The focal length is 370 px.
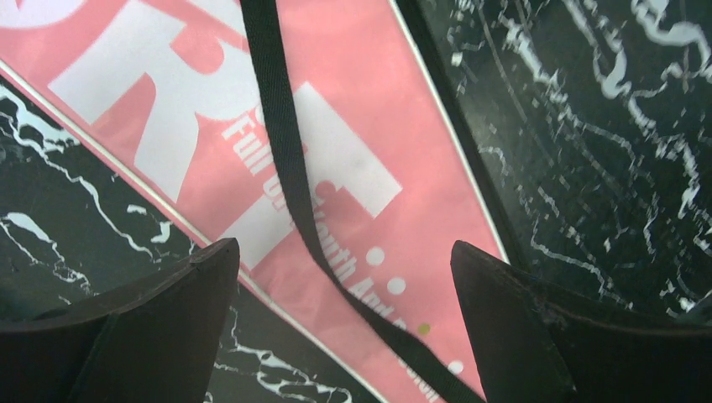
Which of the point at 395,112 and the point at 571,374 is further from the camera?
the point at 395,112

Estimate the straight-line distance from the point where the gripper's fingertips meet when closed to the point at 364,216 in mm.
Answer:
66

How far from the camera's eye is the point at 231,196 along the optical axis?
8.15 inches

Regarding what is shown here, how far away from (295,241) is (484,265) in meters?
0.12

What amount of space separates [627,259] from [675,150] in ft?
0.26

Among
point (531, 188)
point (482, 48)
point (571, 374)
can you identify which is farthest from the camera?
point (531, 188)

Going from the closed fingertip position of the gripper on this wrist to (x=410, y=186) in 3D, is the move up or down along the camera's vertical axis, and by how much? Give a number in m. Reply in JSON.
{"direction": "up", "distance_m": 0.028}

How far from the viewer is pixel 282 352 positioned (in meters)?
0.25

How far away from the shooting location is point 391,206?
215 mm

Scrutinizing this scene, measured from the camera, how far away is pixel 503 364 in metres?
0.10

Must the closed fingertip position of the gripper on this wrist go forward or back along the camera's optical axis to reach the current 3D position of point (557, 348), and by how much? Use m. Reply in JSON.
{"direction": "back", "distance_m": 0.075}

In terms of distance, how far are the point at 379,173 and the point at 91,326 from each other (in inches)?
6.40

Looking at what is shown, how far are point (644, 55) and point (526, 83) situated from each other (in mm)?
76

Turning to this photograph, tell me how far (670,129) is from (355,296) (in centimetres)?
23.0

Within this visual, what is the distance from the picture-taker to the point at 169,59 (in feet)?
0.62

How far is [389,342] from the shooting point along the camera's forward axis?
9.08 inches

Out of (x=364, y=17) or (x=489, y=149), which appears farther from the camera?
(x=489, y=149)

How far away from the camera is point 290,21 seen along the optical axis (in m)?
0.19

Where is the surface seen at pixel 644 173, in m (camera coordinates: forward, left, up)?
(0.239, -0.196, 0.021)

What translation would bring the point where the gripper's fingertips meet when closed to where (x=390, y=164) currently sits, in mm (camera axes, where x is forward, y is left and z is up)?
(60, -26, 41)

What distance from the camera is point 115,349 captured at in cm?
7.2

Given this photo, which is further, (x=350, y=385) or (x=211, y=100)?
(x=350, y=385)

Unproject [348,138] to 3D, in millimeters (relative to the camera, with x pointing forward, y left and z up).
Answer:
(203, 0, 37)

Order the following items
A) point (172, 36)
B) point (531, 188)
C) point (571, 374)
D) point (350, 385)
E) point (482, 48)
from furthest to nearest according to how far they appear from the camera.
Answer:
point (350, 385), point (531, 188), point (482, 48), point (172, 36), point (571, 374)

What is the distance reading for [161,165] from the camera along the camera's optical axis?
20.1 centimetres

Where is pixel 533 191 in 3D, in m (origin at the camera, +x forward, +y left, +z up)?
(0.236, -0.120, 0.009)

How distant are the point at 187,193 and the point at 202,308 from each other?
0.362ft
